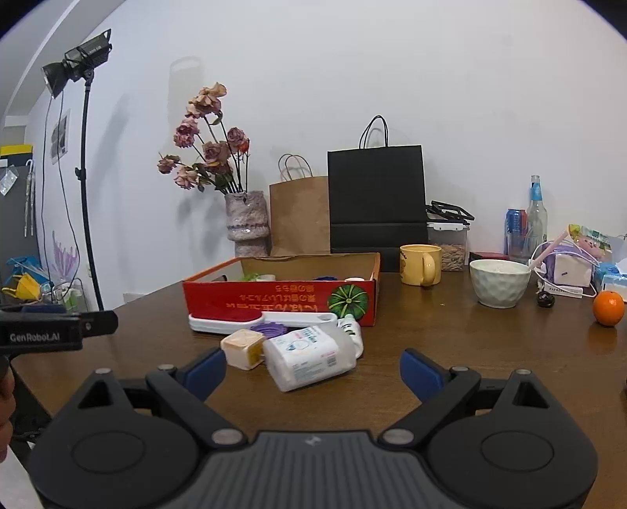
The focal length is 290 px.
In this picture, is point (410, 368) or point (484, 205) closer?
point (410, 368)

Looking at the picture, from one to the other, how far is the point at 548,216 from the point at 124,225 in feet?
5.741

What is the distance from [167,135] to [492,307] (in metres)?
1.271

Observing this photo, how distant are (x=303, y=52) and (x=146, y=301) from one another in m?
0.900

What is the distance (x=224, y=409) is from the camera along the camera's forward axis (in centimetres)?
25.5

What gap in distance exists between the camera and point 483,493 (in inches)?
1.37

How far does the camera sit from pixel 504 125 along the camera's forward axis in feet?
2.036

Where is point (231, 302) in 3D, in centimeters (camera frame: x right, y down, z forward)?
(-13.6, 3.3, 46.5)

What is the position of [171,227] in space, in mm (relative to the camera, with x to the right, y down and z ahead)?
(-601, -231, 1112)

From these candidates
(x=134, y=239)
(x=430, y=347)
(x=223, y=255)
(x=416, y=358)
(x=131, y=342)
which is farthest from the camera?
(x=134, y=239)

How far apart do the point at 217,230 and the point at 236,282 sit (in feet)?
2.165

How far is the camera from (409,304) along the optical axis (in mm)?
499

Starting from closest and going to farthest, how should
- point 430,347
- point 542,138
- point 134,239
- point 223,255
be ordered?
1. point 430,347
2. point 542,138
3. point 223,255
4. point 134,239

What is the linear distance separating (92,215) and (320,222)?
4.680ft

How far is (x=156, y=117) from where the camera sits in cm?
99.9

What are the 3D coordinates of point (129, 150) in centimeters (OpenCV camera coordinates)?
(-89.6, -64.0, 109.8)

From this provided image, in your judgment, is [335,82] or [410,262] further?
[335,82]

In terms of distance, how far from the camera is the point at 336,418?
23.8 centimetres

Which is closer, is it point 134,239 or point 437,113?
point 437,113

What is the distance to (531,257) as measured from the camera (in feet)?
1.713

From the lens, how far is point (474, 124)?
655mm

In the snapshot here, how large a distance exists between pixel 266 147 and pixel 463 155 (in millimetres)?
618

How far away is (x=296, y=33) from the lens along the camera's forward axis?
72.7 cm
